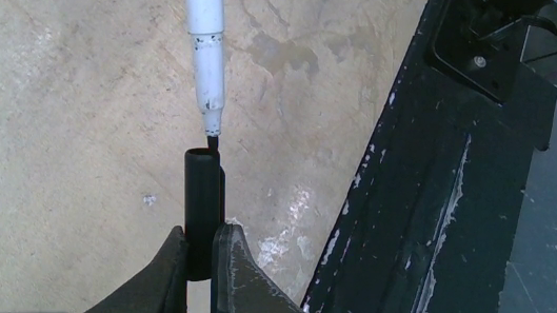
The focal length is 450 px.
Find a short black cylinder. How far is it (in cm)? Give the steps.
Position in the image: (203, 175)
Opposite edges: (204, 149), (204, 279)
Size in pixels = 279 - 149 = 130 px
Real size ≈ 4.0 cm
Distance from the camera = focal length · real size / size in pixels = 450 · 4.0 / 130 = 13.8 cm
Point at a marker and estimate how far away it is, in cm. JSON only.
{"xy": [200, 18], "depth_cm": 11.6}
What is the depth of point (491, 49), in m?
0.336
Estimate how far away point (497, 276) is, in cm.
27.6
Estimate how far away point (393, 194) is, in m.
0.278
